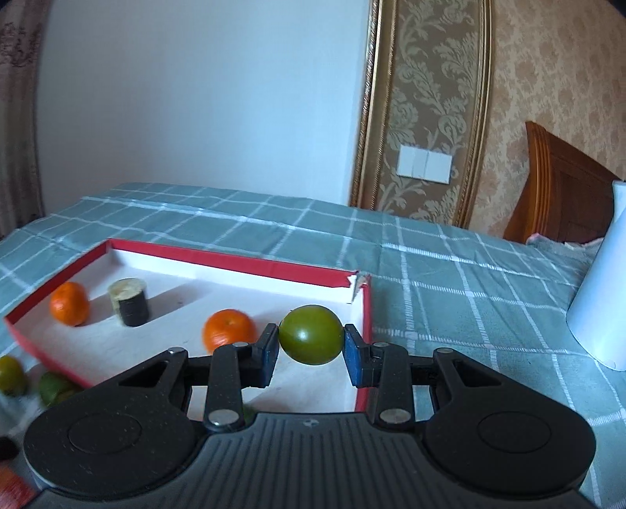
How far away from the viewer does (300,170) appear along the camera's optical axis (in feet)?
2.828

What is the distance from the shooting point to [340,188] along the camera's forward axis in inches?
35.13

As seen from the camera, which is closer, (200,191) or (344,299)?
(344,299)

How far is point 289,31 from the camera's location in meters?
0.661

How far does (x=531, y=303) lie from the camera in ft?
1.076

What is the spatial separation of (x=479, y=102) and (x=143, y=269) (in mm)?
952

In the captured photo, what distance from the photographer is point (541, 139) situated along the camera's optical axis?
722 millimetres

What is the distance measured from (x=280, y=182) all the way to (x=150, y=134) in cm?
46.4

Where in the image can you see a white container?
(603,297)

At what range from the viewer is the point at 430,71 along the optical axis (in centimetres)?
65.3

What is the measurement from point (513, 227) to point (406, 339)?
3.016 ft

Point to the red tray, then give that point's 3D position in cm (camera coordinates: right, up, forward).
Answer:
(233, 260), at (-8.2, 0.1, 30.3)

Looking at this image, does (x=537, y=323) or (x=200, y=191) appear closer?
(x=537, y=323)

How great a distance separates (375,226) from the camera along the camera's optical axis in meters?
0.520

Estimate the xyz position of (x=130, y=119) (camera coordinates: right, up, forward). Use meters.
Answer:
(-0.592, 0.467, 0.746)

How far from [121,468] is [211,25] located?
0.995 m

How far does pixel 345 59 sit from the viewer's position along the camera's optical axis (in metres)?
0.711

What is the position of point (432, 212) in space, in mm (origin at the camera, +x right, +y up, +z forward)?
(377, 153, 846)

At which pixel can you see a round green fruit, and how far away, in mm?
[312, 334], 122 mm

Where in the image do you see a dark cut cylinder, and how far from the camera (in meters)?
(129, 301), 0.216 meters

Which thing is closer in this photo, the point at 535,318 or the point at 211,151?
the point at 535,318
